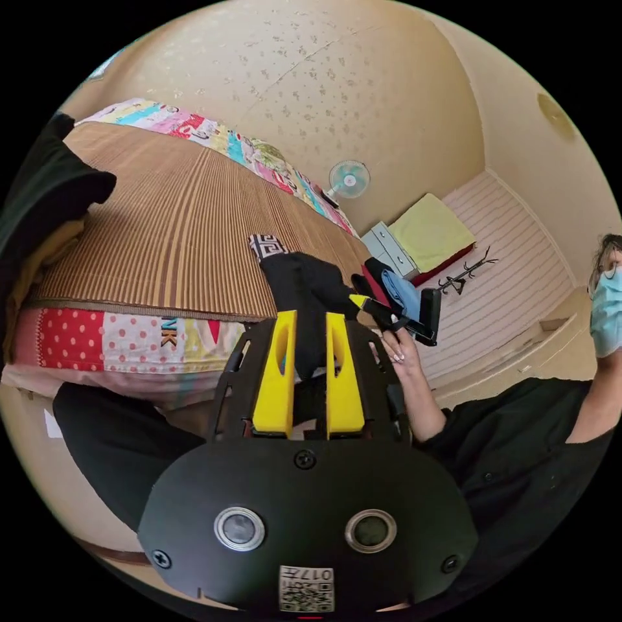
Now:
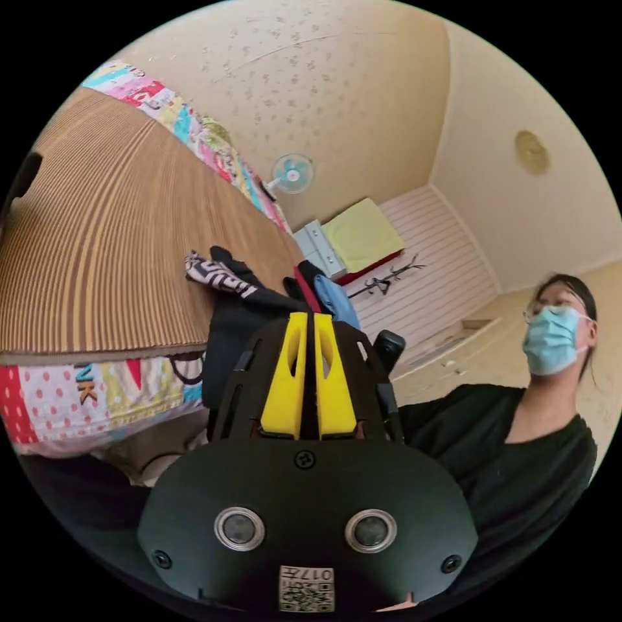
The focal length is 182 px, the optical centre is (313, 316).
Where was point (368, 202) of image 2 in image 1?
[430, 197]
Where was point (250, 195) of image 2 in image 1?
[313, 204]
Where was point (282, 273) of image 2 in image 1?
[350, 270]
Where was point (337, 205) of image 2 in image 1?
[401, 204]
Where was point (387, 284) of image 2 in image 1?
[461, 282]
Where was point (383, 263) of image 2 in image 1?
[455, 260]
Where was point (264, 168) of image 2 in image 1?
[322, 177]
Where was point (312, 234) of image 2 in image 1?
[379, 235]
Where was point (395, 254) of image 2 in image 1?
[467, 249]
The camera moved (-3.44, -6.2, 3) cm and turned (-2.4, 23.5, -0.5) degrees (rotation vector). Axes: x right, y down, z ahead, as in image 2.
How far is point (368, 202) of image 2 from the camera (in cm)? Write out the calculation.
In image 1: (430, 197)
Lens distortion: too large to triangulate
Estimated depth: about 253.3 cm
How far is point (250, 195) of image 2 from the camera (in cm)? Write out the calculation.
In image 1: (313, 204)
Lens distortion: too large to triangulate
Estimated depth: about 104.9 cm
